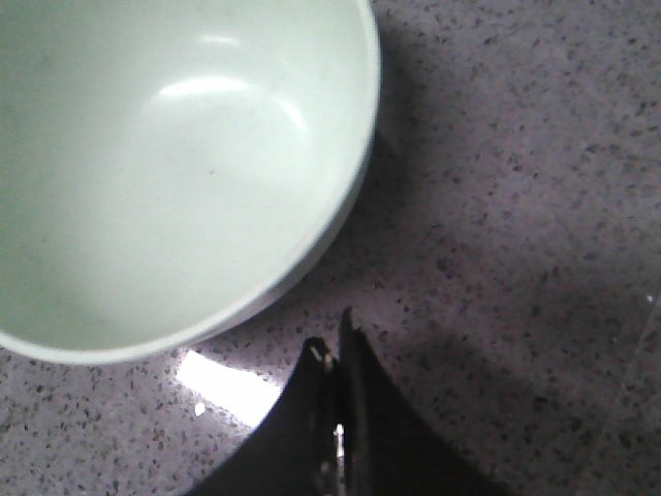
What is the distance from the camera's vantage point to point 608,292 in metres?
0.146

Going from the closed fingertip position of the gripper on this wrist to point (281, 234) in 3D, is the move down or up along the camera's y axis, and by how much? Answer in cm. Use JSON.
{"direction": "up", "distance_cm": 3.3}

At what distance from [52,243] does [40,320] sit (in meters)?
0.037

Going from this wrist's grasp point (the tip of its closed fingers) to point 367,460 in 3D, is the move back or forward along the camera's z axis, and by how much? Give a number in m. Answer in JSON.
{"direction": "back", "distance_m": 0.048}

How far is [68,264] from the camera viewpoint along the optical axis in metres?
0.161

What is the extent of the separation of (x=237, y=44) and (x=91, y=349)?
114 millimetres

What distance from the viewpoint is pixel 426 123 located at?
0.173m

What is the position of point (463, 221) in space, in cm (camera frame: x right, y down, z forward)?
(4.3, -0.5, 16.1)

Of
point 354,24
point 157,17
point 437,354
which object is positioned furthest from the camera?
point 157,17

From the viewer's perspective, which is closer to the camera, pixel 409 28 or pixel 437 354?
pixel 437 354

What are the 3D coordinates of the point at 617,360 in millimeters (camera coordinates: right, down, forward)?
(80, 34, 141)

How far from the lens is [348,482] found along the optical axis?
98mm

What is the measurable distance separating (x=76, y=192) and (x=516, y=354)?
0.151 meters

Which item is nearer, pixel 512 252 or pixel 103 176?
pixel 512 252

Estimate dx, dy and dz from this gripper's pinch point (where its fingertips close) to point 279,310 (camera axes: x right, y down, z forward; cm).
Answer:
(-1.9, -0.7, 5.0)

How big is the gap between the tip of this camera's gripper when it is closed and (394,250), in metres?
0.057

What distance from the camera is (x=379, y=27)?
18.8 cm

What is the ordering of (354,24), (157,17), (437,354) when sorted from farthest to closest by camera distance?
(157,17) → (437,354) → (354,24)

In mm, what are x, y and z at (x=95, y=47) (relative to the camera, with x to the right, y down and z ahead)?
(-79, -64, 174)

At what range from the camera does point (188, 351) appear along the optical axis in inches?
6.67

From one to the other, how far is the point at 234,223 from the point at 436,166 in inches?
2.78

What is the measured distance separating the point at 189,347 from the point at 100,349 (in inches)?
2.08

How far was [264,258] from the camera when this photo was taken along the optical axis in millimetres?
167

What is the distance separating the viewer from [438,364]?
15.1 centimetres

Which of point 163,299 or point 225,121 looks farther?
point 225,121

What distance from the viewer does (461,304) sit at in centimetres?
15.4
